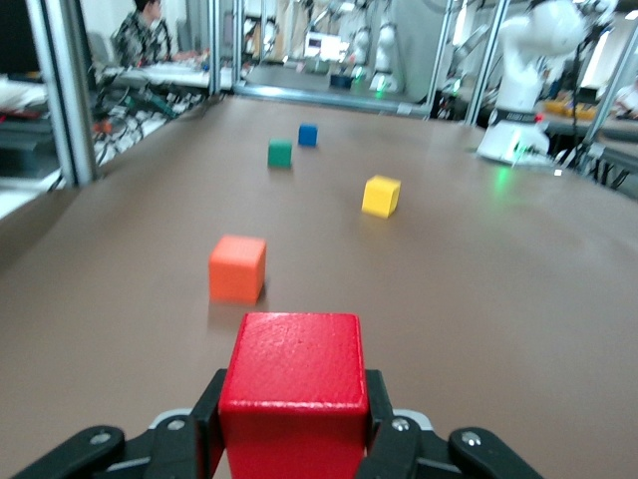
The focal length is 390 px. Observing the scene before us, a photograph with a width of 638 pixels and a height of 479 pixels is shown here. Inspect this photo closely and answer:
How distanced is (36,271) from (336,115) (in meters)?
1.368

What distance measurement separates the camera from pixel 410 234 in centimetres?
60.9

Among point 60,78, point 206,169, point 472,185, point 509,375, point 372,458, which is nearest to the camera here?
point 372,458

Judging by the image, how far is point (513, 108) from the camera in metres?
1.098

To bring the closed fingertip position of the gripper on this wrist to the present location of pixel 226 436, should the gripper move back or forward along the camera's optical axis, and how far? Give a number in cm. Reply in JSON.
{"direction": "back", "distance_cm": 3.9}

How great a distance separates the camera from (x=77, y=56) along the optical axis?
0.533 m

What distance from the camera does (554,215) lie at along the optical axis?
774mm

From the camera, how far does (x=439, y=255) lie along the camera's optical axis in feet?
1.810

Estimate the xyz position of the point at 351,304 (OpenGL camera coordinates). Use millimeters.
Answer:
(32, -67, -422)

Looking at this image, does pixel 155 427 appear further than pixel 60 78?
No

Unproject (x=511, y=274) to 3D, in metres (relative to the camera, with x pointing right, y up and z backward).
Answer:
(0.259, -0.043, -0.524)

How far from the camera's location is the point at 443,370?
13.63 inches

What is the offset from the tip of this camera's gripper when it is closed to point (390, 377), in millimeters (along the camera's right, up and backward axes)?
(69, -53, -168)

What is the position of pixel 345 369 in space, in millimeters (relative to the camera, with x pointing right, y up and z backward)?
(8, -43, -133)

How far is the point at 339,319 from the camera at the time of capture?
6.07 inches

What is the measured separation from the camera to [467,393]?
1.067 ft

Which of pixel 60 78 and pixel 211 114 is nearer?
pixel 60 78

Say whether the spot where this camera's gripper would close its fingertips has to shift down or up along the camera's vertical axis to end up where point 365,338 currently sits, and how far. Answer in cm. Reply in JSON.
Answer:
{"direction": "down", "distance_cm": 3.0}

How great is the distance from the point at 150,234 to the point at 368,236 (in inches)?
12.07

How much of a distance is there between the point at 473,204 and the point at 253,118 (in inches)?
33.86

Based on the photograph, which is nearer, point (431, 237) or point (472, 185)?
point (431, 237)

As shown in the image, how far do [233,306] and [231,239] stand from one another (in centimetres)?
7.2

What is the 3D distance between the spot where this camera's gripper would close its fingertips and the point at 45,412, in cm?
21.5

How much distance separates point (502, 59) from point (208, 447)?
129.3 centimetres

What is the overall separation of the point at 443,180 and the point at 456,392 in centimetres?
66.4

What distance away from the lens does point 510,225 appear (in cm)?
69.7

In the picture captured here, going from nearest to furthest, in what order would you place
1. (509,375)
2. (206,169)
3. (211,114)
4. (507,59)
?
(509,375) → (206,169) → (507,59) → (211,114)
